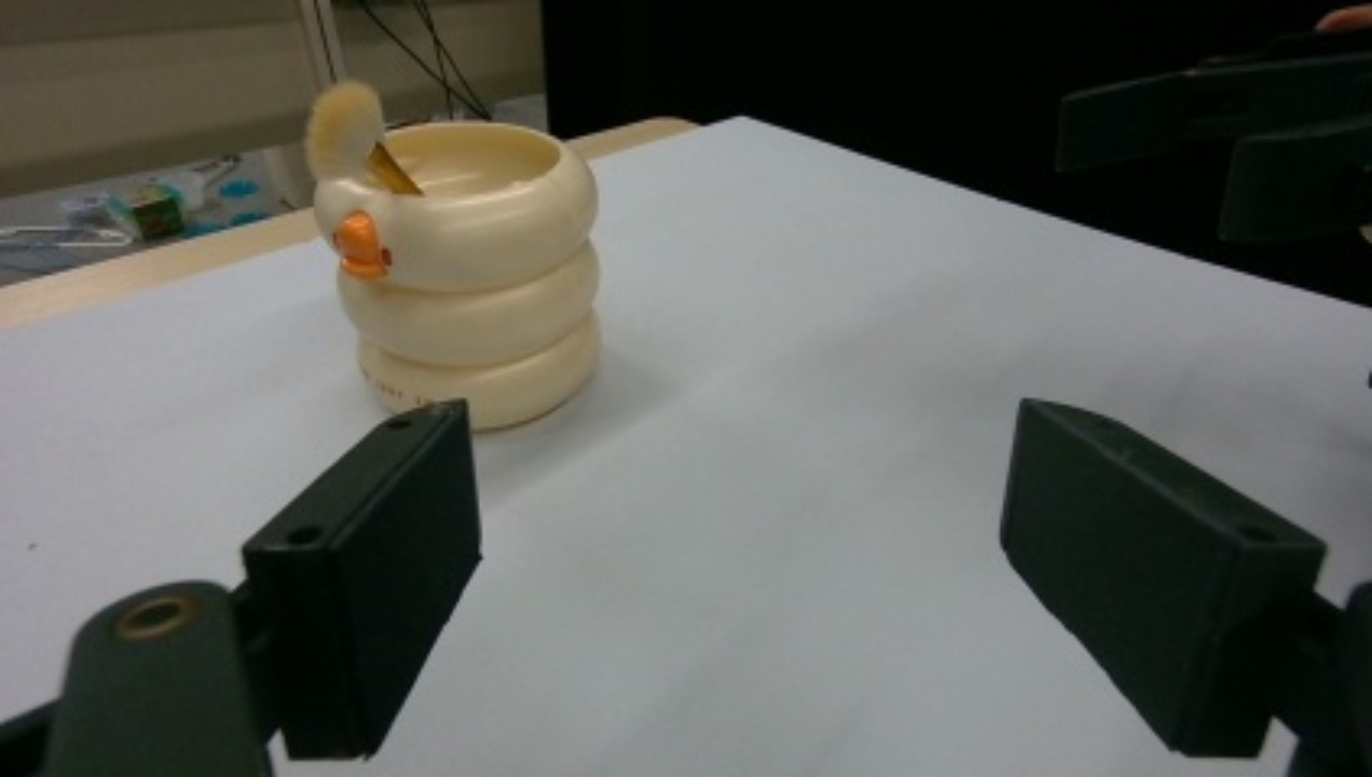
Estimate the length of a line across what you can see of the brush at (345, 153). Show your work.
Actual size ≈ 2.4 cm
Edges: (310, 170), (384, 136)
Size in pixels = √((384 - 310)² + (170 - 136)²) = 81 px
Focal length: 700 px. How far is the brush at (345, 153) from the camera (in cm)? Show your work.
Distance from the camera = focal length · actual size / size in pixels = 700 · 2.4 / 81 = 20.7 cm
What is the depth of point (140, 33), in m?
1.27
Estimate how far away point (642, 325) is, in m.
0.36
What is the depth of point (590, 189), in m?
0.26
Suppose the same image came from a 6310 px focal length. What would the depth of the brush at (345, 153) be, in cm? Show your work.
Distance from the camera = focal length · actual size / size in pixels = 6310 · 2.4 / 81 = 187.0 cm
